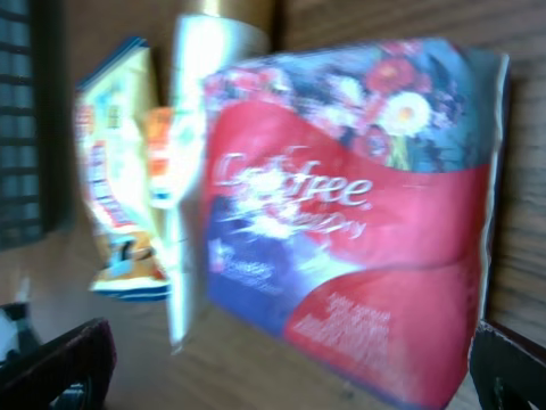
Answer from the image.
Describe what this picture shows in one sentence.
A slightly blurry close-up shows a red and blue Carefree package with a floral design on a brown wooden surface, beside a small yellowish packet and a whitish tube-like item, with dark gripper tips at the lower corners.
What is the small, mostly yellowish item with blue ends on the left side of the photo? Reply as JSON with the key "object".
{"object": "snack packet"}
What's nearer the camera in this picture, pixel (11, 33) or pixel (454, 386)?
pixel (454, 386)
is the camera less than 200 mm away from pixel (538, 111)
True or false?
true
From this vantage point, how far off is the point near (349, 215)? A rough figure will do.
122 mm
